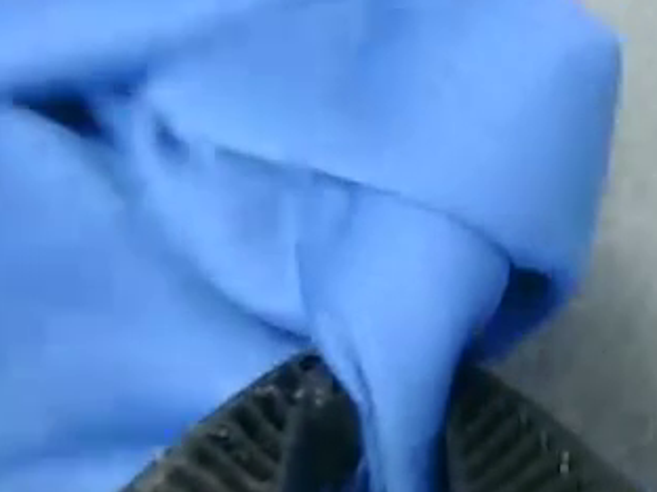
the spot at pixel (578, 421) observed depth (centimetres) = 21
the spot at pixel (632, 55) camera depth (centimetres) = 20
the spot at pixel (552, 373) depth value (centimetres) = 21
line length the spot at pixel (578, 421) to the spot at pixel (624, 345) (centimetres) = 2
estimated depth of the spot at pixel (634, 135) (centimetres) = 20
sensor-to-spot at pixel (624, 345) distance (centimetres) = 20
